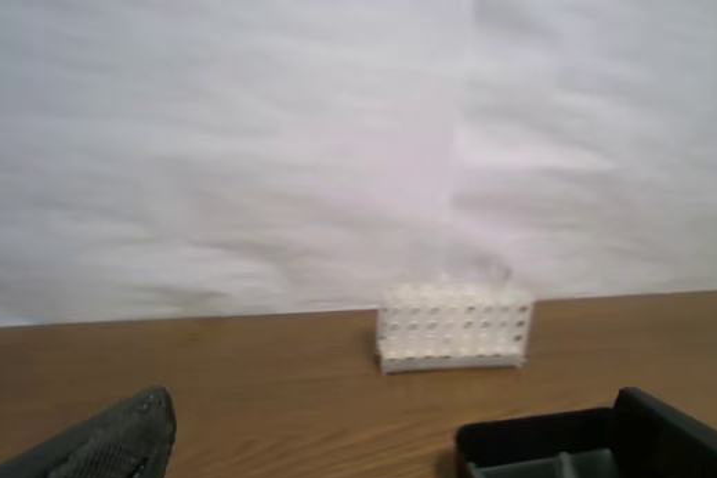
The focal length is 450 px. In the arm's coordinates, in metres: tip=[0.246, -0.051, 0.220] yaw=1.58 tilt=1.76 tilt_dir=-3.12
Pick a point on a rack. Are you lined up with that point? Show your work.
Rack: pixel (453, 328)
Spot straight below the gripper: below the picture
Gap right in the picture ~ 0.062 m
Gap up in the picture ~ 0.402 m
Picture right, in the arm's axes = (cos(yaw), sin(yaw)) = (cos(1.58), sin(1.58)) = (-0.009, 1.000)
Picture up, in the arm's axes = (-sin(yaw), cos(yaw)) = (-1.000, -0.009)
Move = gap right * picture right + gap up * picture up = 0.062 * (-0.009, 1.000) + 0.402 * (-1.000, -0.009) = (-0.403, 0.058) m
Goal = tip + move = (0.246, -0.051) + (-0.403, 0.058) = (-0.157, 0.007) m
Distance to move = sqrt((-0.403)**2 + 0.058**2) = 0.407 m
Lined up (within 0.02 m)? 0.407 >= 0.02, so no
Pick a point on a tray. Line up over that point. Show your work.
Tray: pixel (594, 467)
Spot straight below the gripper: below the picture
Gap right in the picture ~ 0.183 m
Gap up in the picture ~ 0.257 m
Picture right, in the arm's axes = (cos(yaw), sin(yaw)) = (cos(1.58), sin(1.58)) = (-0.009, 1.000)
Picture up, in the arm's axes = (-sin(yaw), cos(yaw)) = (-1.000, -0.009)
Move = gap right * picture right + gap up * picture up = 0.183 * (-0.009, 1.000) + 0.257 * (-1.000, -0.009) = (-0.259, 0.181) m
Goal = tip + move = (0.246, -0.051) + (-0.259, 0.181) = (-0.013, 0.130) m
Distance to move = sqrt((-0.259)**2 + 0.181**2) = 0.316 m
Lined up before the move (within 0.02 m)? 0.316 >= 0.02, so no
